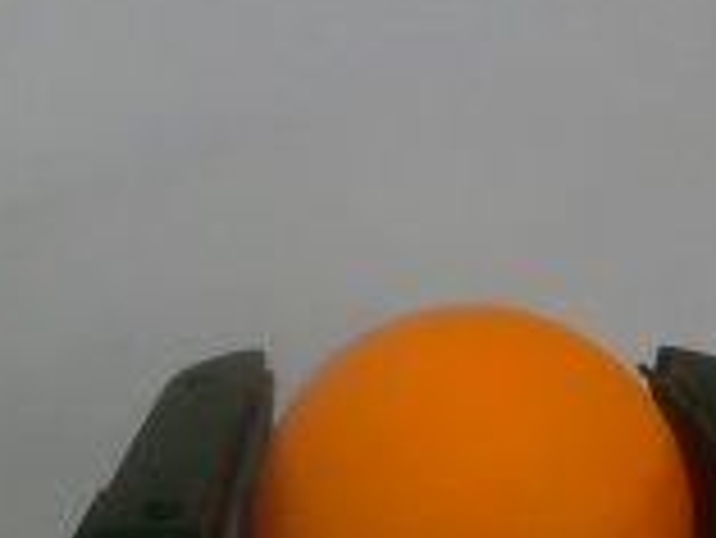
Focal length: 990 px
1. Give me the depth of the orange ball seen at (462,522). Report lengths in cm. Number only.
6.5
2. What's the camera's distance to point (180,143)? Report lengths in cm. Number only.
26.3
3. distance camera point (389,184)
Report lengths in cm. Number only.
26.3
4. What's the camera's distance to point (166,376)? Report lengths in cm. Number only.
22.2
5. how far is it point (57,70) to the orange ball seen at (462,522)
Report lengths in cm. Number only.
23.7
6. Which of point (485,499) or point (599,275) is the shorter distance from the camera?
point (485,499)
